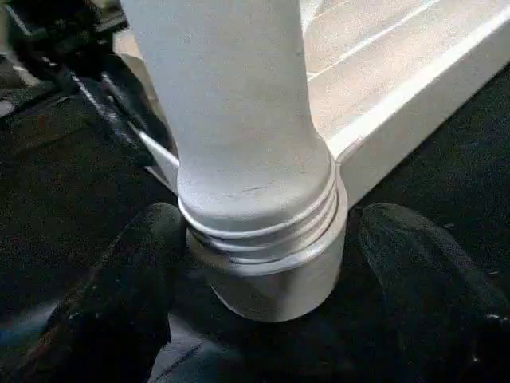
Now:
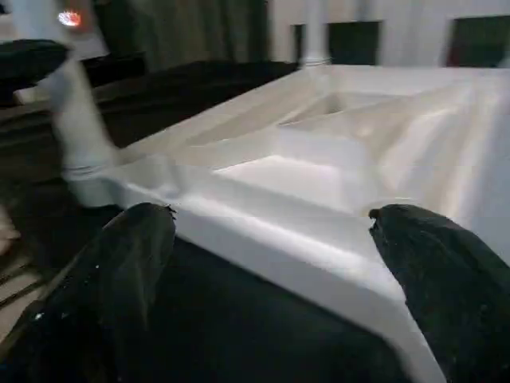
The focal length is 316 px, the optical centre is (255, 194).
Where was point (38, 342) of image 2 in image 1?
on the gripper
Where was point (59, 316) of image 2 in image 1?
on the gripper
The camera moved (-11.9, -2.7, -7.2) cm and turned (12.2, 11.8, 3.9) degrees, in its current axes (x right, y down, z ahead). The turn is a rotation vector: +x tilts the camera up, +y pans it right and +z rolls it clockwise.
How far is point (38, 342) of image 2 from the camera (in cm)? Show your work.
Match in image 1: it moves with the camera, so can't triangulate
Depth by eye ~ 5.2 cm
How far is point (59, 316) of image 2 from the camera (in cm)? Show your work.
Match in image 1: it moves with the camera, so can't triangulate
Depth by eye ~ 5.5 cm
